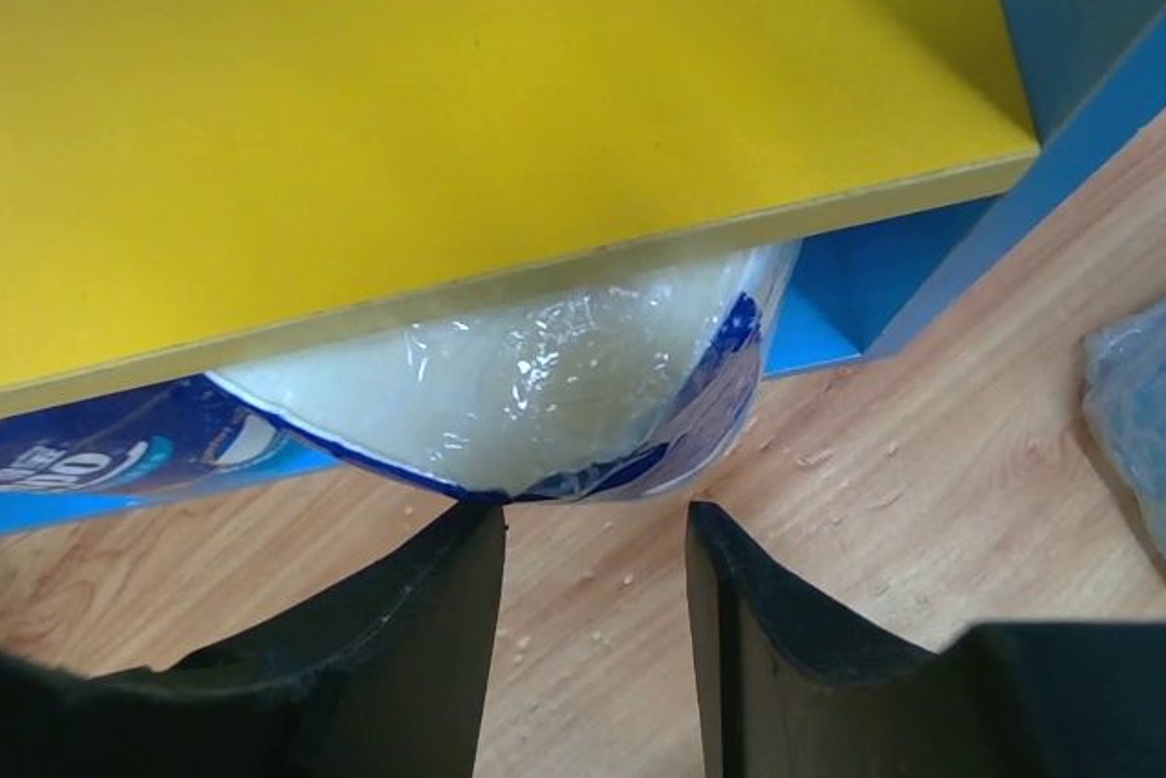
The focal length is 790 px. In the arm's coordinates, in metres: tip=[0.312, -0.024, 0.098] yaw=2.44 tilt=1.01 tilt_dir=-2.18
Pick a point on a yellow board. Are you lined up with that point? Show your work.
Yellow board: pixel (182, 163)
Where the gripper would land if lowered vertically: (592, 511)
Gap right in the image ≈ -0.046 m
Gap up in the image ≈ 0.046 m
Image right, in the arm's axes = (cos(yaw), sin(yaw)) = (cos(2.44), sin(2.44)) = (-0.764, 0.645)
Image up, in the arm's axes = (-sin(yaw), cos(yaw)) = (-0.645, -0.764)
Move = gap right × image right + gap up × image up = -0.046 × (-0.764, 0.645) + 0.046 × (-0.645, -0.764) = (0.005, -0.065) m
Goal = tip + move = (0.312, -0.024) + (0.005, -0.065) = (0.317, -0.089) m
Distance to move = √(0.005² + (-0.065)²) = 0.065 m
Lined up (within 0.02 m)? 0.065 ≥ 0.02, so no
